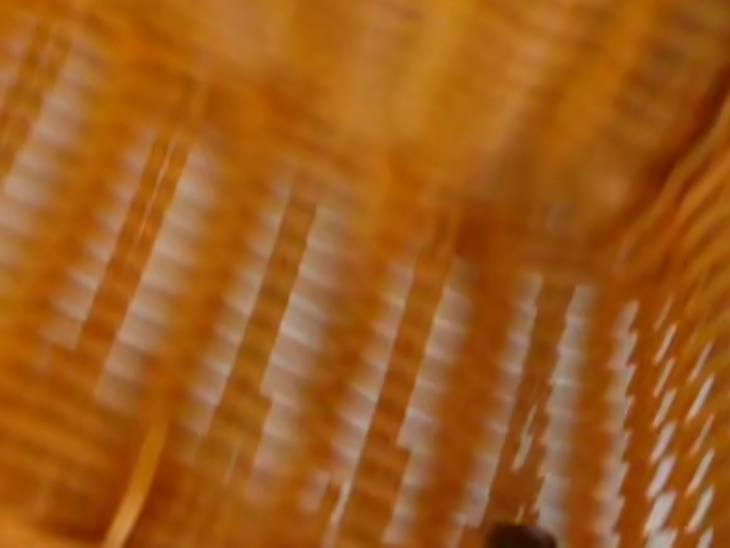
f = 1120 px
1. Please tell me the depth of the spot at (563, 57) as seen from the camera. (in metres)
around 0.179 metres
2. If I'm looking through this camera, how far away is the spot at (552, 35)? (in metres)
around 0.176 metres
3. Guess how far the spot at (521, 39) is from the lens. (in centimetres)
around 17.9 centimetres
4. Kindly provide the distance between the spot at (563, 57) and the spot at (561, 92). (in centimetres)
around 0.7 centimetres
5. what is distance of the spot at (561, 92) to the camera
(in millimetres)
around 184 millimetres
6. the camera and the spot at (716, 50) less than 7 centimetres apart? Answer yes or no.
no
